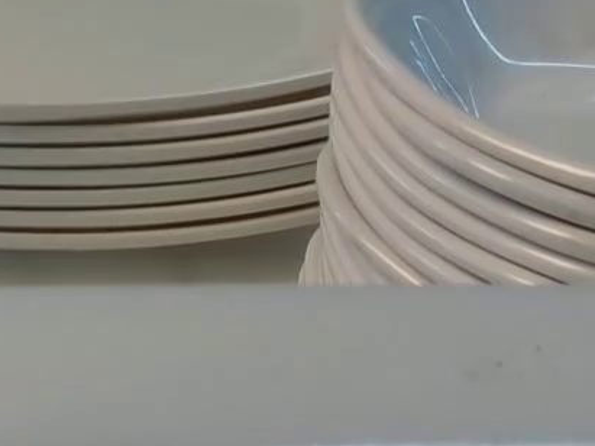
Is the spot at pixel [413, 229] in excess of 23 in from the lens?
nope
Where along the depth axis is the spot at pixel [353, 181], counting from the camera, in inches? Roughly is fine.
It's 11 in away.
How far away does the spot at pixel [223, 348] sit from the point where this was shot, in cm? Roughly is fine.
It's roughly 14 cm from the lens.
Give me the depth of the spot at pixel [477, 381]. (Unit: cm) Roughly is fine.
Roughly 14 cm from the viewpoint.
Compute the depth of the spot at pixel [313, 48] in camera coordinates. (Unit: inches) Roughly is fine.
I'd say 16 in.
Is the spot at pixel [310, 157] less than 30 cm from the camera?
nope
